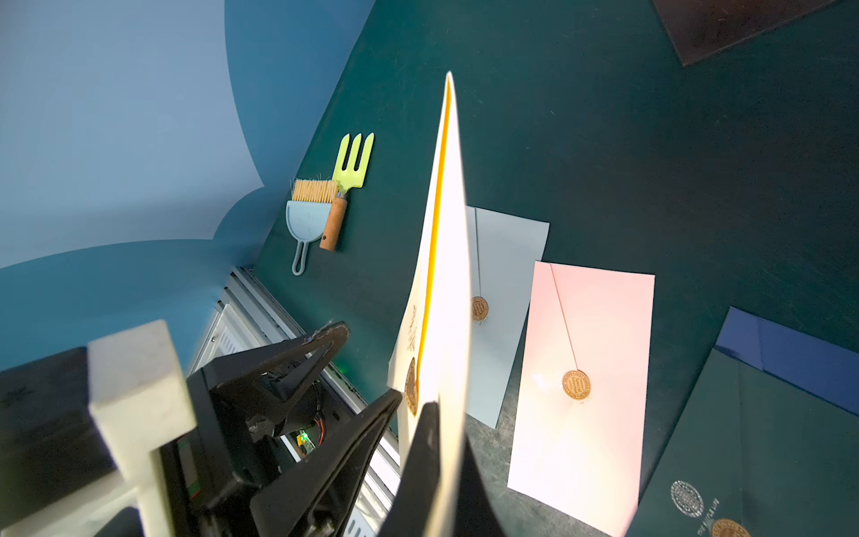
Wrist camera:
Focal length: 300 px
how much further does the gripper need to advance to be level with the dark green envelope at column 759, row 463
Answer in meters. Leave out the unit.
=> 0.081
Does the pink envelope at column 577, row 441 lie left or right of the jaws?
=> right
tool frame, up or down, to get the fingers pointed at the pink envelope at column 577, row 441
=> down
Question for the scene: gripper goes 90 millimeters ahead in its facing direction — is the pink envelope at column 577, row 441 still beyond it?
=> yes
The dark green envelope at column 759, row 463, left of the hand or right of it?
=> right
